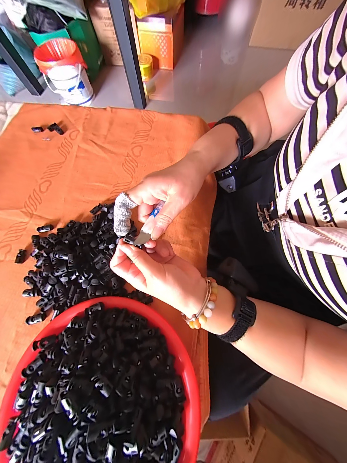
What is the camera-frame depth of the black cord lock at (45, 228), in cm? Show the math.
Edges: (36, 230), (53, 226)
Actual size across the line of sight ≈ 3.6 cm
Size in the image = sqrt((53 - 36)^2 + (230 - 226)^2) = 17 px
Focal length ≈ 160 px
Depth = focal length * actual size / size in the image = 160 * 3.6 / 17 = 33.9 cm
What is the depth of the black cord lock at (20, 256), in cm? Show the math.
Edges: (20, 249), (20, 264)
Actual size across the line of sight ≈ 2.8 cm
Size in the image = 264 - 249 = 15 px
Depth = focal length * actual size / size in the image = 160 * 2.8 / 15 = 29.9 cm
